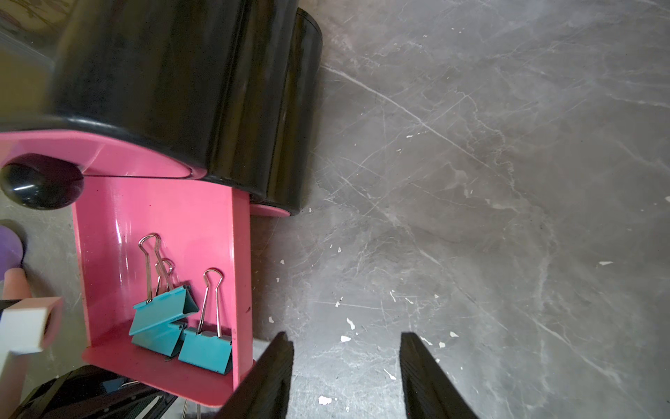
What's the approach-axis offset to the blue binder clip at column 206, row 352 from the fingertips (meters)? approximately 0.070 meters
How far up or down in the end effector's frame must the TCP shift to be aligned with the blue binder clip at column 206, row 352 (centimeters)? 10.9 centimeters down
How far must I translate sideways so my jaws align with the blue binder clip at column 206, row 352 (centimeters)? 12.0 centimeters to the left
